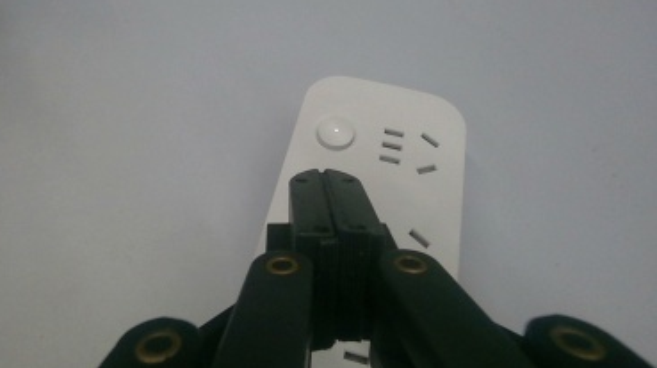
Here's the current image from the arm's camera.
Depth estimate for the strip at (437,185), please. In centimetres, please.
roughly 14.4 centimetres
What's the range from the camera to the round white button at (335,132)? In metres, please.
roughly 0.154 metres
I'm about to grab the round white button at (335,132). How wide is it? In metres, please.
roughly 0.014 metres
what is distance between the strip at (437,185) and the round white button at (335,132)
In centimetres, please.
roughly 4.3 centimetres
